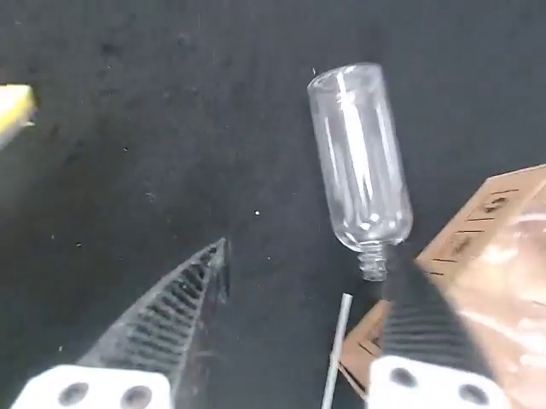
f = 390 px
1. Depth estimate for the thin white tube located at x=334, y=349, please.
A: 0.217 m
B: 0.110 m
C: 0.155 m
D: 0.304 m
A
2. What's the camera depth reading for the point at x=188, y=135?
A: 1.315 m
B: 0.216 m
C: 0.720 m
D: 0.395 m
B
3. For this image, is the point at x=188, y=233 less than 0.4 m away from the camera?
A: Yes
B: No
A
4. Quick sanity check: the point at x=242, y=312 more than 0.4 m out from the camera?
A: No
B: Yes
A
5. What depth does the camera see the point at x=58, y=336 at?
A: 0.198 m
B: 0.391 m
C: 1.526 m
D: 0.773 m
A
6. how far away is the point at x=181, y=250 from the camera in this shot
A: 1.052 m
B: 0.616 m
C: 0.361 m
D: 0.211 m
D
